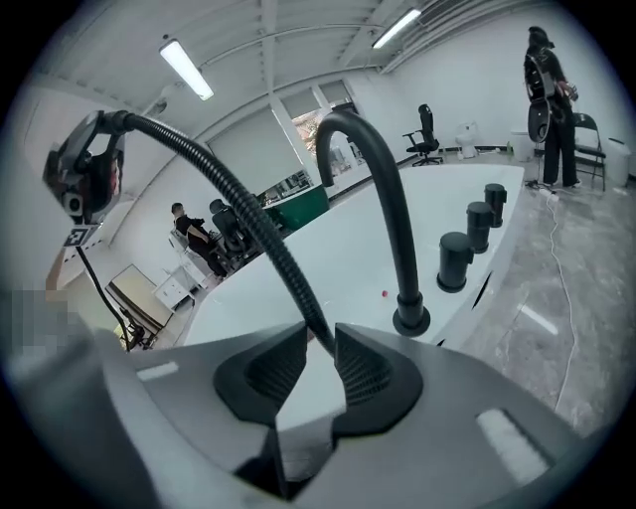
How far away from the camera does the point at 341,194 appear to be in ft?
11.18

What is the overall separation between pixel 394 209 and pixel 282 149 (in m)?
3.65

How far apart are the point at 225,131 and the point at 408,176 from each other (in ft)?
12.09

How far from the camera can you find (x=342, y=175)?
327.7 cm

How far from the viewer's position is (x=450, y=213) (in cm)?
60.4

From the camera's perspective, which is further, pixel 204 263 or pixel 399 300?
pixel 204 263

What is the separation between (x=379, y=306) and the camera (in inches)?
24.35

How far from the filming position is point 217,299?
70.1 cm

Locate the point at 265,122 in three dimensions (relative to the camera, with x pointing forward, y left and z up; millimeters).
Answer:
(2516, 1217, 2754)

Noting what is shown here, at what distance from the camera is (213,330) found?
56.3 centimetres

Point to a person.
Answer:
[557,98]

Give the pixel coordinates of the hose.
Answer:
(230, 199)

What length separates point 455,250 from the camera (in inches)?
5.87

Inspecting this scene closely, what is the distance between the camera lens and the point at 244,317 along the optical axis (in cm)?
67.5

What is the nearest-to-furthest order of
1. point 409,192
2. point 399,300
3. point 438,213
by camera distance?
point 399,300 → point 438,213 → point 409,192

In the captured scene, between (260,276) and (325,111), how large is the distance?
384.2 centimetres

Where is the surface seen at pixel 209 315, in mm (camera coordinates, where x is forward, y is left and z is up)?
(614, 573, -329)

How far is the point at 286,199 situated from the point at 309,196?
42.2 cm

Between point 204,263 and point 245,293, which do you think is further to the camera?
point 204,263
